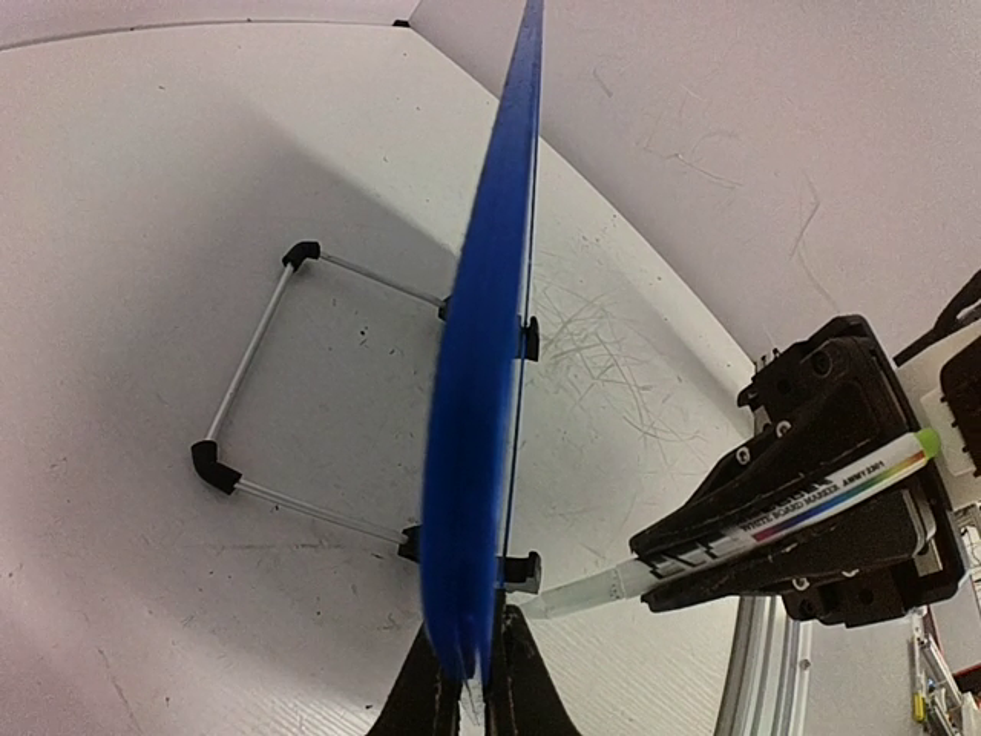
From the tips of the fingers, how far forward along the approach axis is the marker at (x=866, y=476) in m? 0.023 m
Before grasping the marker at (x=866, y=476), should you move the gripper right? yes
wrist cam says up or down from the gripper axis for the marker at (x=866, y=476)? up
